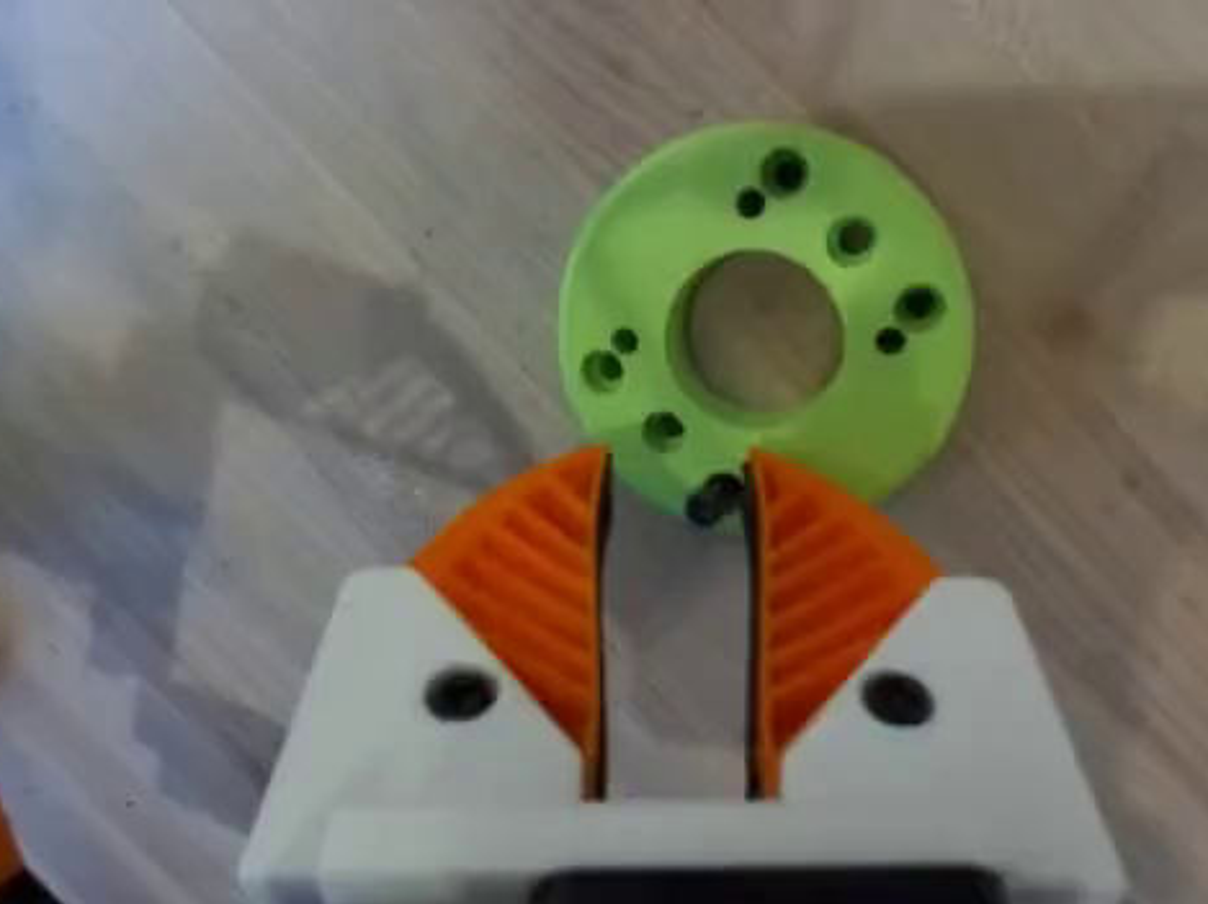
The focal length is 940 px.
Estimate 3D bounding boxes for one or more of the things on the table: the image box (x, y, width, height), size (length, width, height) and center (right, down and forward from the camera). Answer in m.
- green ring: [559, 124, 415, 389]; [0.087, 0.079, 0.019]; [0.034, -0.030, 0.208] m

